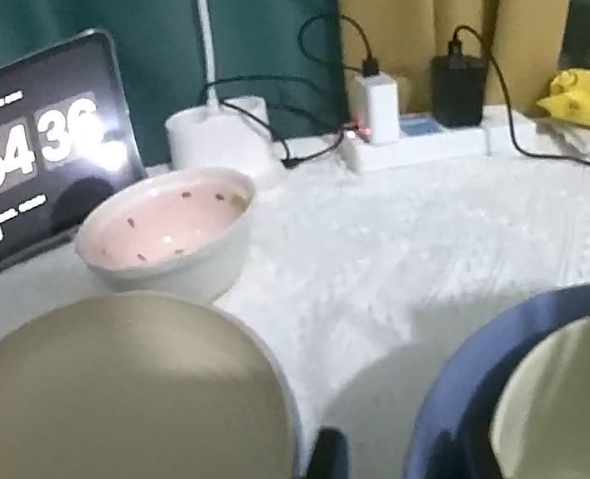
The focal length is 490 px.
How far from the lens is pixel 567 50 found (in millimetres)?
680

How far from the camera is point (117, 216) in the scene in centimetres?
33.3

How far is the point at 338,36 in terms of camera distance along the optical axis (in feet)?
1.606

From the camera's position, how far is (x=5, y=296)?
1.168ft

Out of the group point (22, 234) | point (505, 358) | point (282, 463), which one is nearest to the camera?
point (505, 358)

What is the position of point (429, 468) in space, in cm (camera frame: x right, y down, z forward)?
(3.2, 5.6, 10.7)

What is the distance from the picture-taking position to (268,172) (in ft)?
1.426

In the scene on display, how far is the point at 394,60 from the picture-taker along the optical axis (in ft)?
1.504

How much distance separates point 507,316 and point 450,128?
33.3 cm

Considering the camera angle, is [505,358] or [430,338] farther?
[430,338]

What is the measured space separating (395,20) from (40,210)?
0.362 m

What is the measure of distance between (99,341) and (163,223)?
0.389ft

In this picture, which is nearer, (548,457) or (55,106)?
(548,457)

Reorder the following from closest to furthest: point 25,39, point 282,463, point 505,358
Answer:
point 505,358 < point 282,463 < point 25,39

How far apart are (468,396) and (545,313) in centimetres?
4.6

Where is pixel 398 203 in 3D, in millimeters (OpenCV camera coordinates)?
(80, -29, 380)

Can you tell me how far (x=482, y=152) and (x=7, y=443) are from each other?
0.442 metres

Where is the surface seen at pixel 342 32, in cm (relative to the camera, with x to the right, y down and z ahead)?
(3.8, -20.9, 46.0)

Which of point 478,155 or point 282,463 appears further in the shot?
point 478,155

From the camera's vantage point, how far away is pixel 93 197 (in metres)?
0.406

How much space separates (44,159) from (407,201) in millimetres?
318

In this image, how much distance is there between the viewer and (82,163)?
40.4 cm

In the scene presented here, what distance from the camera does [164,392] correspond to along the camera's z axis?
9.26 inches
